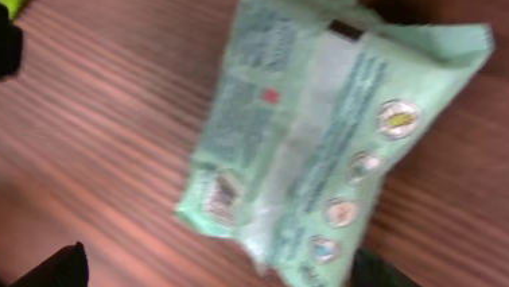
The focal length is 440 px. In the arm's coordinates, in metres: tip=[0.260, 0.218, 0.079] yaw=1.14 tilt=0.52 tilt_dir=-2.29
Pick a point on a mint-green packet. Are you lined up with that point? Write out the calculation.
Mint-green packet: pixel (331, 100)
Spot straight below the gripper: (308, 164)
Gap right in the picture ≈ 0.007 m
Gap up in the picture ≈ 0.024 m
Picture right, in the arm's axes = (cos(yaw), sin(yaw)) = (cos(1.14), sin(1.14)) = (0.418, 0.909)
Picture up, in the arm's axes = (-sin(yaw), cos(yaw)) = (-0.909, 0.418)
Move = gap right * picture right + gap up * picture up = 0.007 * (0.418, 0.909) + 0.024 * (-0.909, 0.418) = (-0.019, 0.016) m
Goal = tip + move = (0.260, 0.218) + (-0.019, 0.016) = (0.241, 0.234) m
Length of the move = sqrt((-0.019)^2 + 0.016^2) = 0.025 m
Lined up (within 0.02 m)? 0.025 >= 0.02, so no
